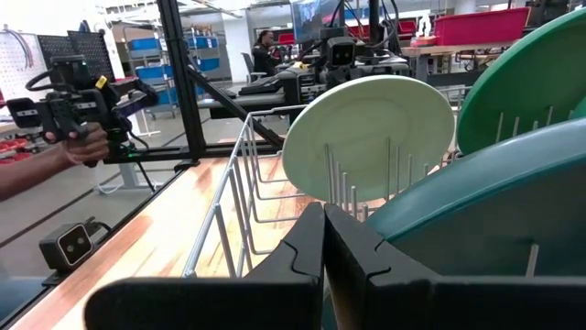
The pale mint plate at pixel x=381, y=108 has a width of 21 cm.
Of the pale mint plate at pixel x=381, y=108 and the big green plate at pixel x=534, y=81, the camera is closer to the pale mint plate.
